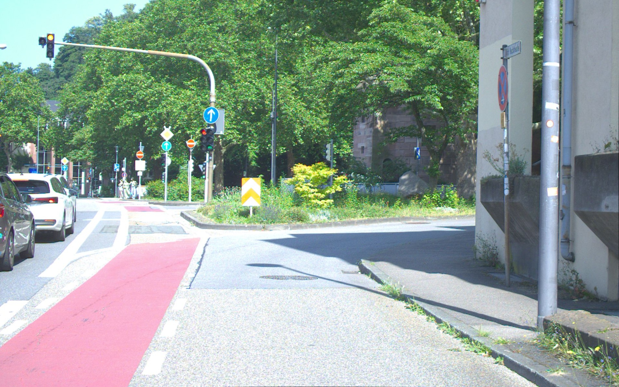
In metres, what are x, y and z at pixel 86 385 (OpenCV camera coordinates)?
(-1.59, 1.40, 7.96)

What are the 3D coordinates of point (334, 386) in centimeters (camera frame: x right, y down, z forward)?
(19, 141, 794)

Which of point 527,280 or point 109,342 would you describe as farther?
point 527,280

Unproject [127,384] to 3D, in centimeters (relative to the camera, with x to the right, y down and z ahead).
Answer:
(-130, 140, 797)

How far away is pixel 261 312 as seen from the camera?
12.1m

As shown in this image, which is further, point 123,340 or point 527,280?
point 527,280

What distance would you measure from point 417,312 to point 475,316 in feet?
3.14

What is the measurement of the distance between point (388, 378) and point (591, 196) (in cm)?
481

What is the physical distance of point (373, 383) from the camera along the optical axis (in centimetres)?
808

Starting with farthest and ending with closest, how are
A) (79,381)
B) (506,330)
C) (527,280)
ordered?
(527,280) → (506,330) → (79,381)

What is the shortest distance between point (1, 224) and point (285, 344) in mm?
7696

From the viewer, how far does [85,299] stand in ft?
43.1

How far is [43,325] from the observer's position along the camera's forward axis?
35.7ft

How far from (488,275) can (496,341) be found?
18.3 ft

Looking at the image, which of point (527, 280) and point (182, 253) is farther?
point (182, 253)

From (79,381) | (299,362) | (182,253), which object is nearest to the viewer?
(79,381)

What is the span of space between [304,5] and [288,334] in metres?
49.5

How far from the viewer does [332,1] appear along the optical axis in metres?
54.9

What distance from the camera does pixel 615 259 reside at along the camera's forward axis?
12.7m

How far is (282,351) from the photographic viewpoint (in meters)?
9.48

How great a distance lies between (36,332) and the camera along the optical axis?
10.5m

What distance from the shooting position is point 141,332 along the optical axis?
1049 cm

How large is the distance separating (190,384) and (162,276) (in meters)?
8.42
